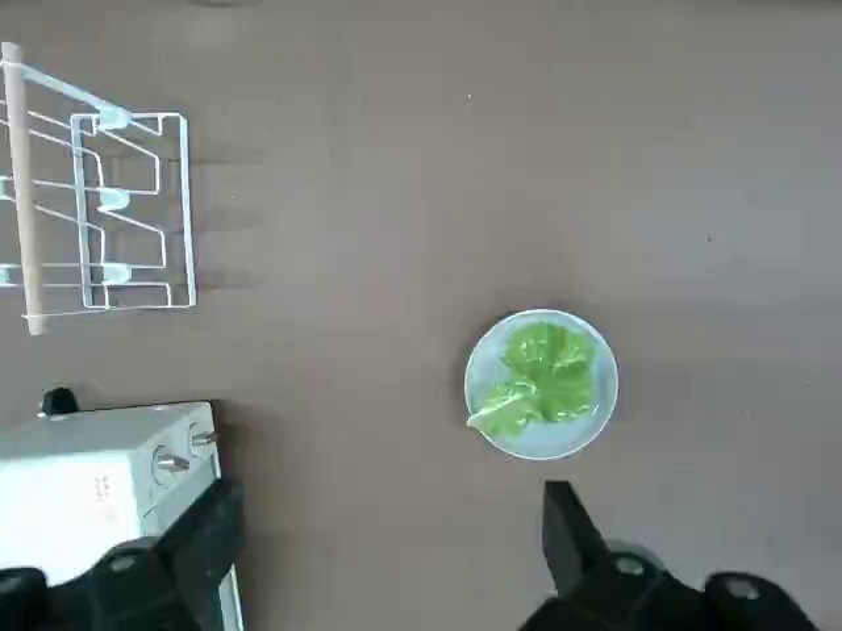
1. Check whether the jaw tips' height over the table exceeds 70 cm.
No.
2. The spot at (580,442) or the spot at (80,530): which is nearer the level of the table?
spot at (580,442)
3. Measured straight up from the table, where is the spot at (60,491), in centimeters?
20.6
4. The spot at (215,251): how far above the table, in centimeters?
0.0
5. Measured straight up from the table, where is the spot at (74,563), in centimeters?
20.6
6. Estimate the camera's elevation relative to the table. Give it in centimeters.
62.4
